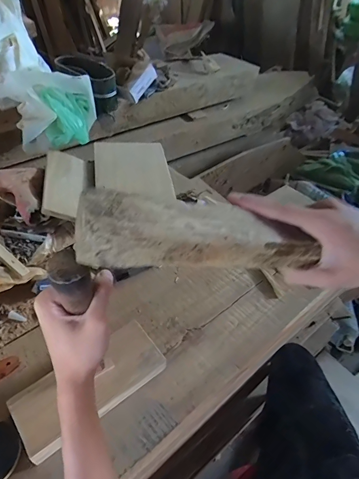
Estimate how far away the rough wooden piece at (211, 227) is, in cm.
29.0
